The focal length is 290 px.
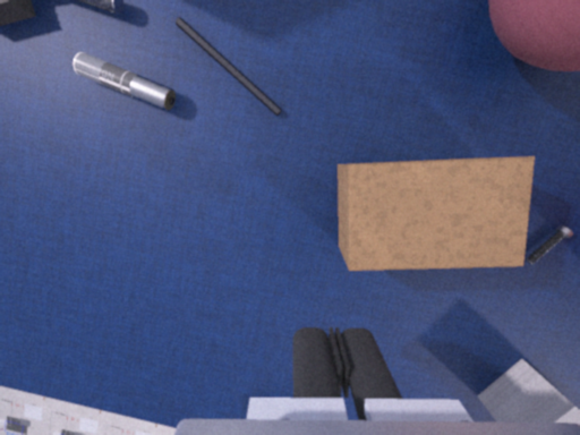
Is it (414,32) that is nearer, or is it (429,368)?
(414,32)

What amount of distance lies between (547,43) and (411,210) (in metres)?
0.069

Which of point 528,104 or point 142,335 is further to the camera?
point 142,335

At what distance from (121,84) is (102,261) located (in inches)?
3.60

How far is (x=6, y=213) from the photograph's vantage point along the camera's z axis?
15.7 centimetres

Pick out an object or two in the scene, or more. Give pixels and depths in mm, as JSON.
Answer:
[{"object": "cube", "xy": [527, 399], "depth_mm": 144}, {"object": "bolt", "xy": [549, 244], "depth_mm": 142}, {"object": "battery", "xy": [124, 80], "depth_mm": 132}, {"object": "box", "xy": [434, 213], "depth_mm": 110}]

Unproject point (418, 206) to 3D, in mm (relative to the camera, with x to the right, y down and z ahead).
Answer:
(48, -4, 110)

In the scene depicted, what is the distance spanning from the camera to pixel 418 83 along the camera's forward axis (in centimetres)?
13.6

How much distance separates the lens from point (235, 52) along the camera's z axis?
137 mm

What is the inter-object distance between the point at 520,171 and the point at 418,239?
1.68 inches

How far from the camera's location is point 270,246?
154mm

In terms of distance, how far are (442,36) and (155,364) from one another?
22.4cm

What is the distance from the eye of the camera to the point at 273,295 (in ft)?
0.520

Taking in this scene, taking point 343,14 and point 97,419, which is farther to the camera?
point 97,419

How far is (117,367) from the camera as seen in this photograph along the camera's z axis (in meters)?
0.171

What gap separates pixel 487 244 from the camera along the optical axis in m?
0.112

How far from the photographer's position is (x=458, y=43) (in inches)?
5.21

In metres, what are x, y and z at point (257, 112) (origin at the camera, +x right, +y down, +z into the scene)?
(-0.016, -0.050, 0.142)
